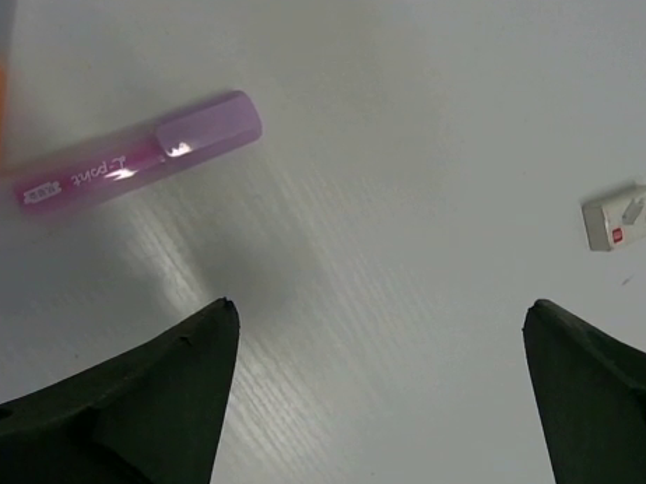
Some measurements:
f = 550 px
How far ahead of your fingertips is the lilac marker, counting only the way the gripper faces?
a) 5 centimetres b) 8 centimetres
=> b)
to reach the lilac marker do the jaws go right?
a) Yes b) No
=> b)
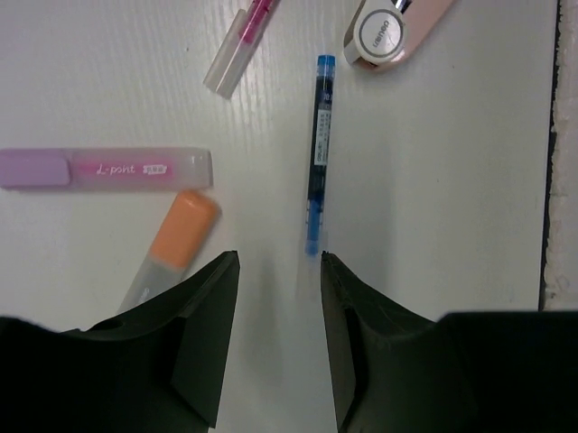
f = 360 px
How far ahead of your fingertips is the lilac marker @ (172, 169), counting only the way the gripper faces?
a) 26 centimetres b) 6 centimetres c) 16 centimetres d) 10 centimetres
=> b)
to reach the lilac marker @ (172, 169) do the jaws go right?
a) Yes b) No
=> b)
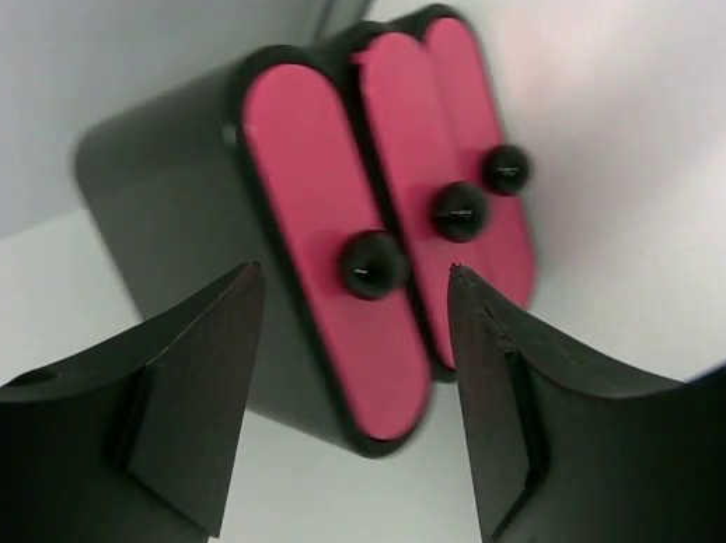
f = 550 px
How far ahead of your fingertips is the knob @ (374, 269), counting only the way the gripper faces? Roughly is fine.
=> 4 centimetres.
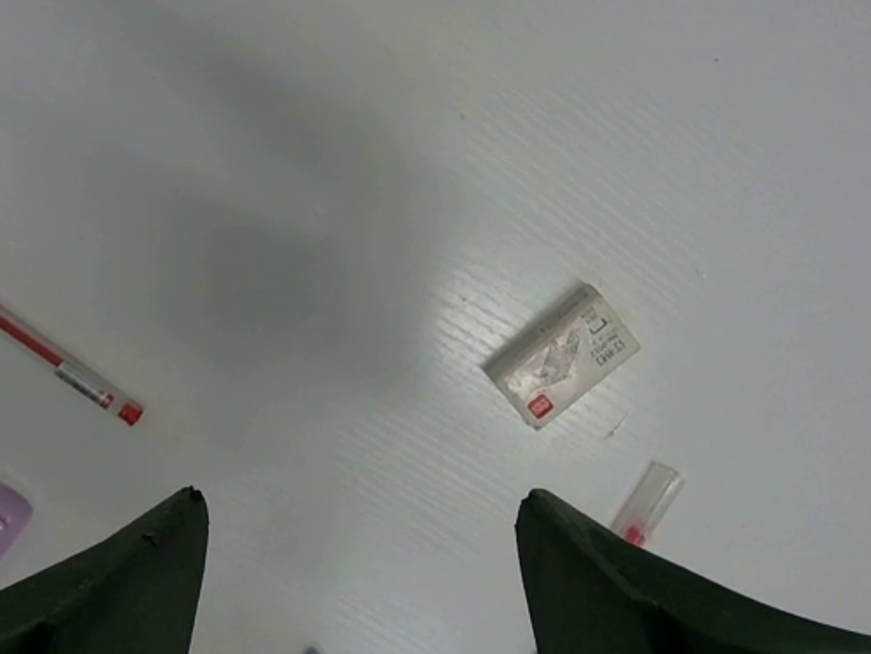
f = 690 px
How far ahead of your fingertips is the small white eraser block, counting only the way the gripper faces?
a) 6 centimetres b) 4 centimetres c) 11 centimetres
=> c)
